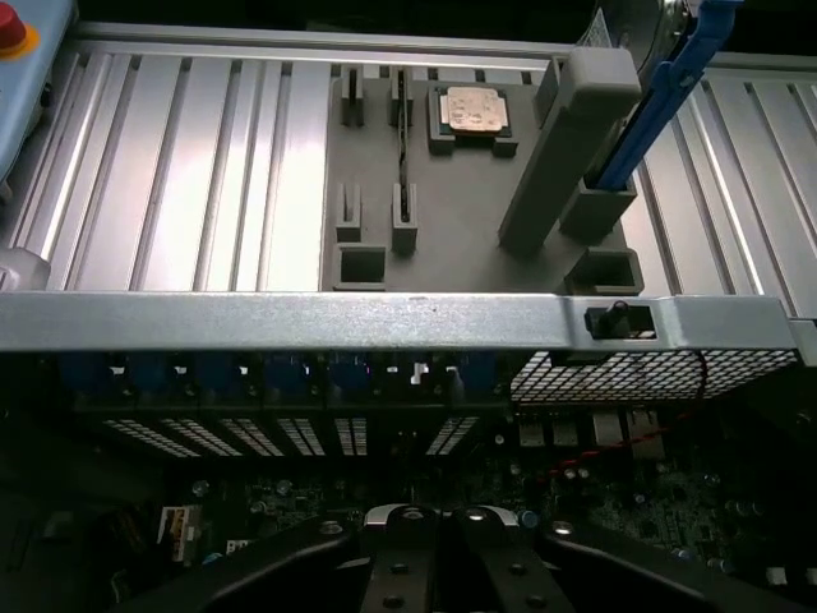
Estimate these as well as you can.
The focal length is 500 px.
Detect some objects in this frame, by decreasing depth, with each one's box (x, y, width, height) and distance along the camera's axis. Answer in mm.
1. CPU processor chip: [440, 87, 68, 46]; 378 mm
2. gray rectangular block: [388, 66, 26, 60]; 376 mm
3. gray rectangular block: [341, 65, 23, 61]; 375 mm
4. gray rectangular block: [559, 179, 78, 65]; 343 mm
5. gray rectangular block: [336, 183, 27, 60]; 339 mm
6. gray rectangular block: [391, 184, 28, 71]; 325 mm
7. gray rectangular block: [562, 246, 81, 50]; 320 mm
8. gray rectangular block: [333, 243, 53, 48]; 312 mm
9. blue plastic tool: [594, 0, 149, 192]; 251 mm
10. gray rectangular block: [499, 47, 142, 210]; 220 mm

